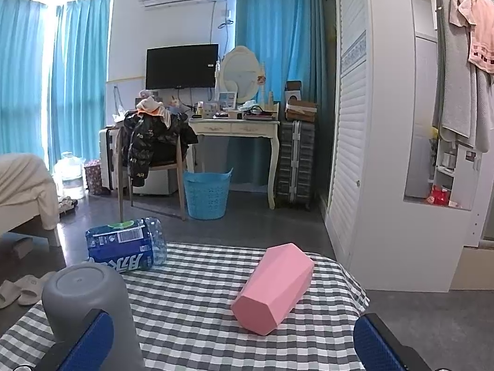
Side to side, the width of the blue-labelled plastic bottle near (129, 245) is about 0.07 m.
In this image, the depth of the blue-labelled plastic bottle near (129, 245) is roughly 0.37 m.
